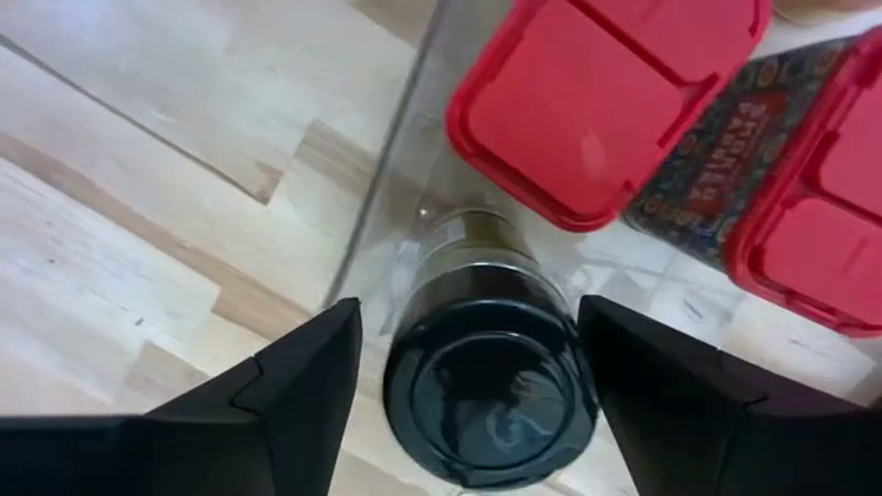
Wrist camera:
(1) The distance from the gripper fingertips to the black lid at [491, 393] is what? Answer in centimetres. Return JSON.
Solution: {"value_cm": 2.8}
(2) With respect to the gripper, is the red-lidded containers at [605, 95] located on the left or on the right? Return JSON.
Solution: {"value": "right"}
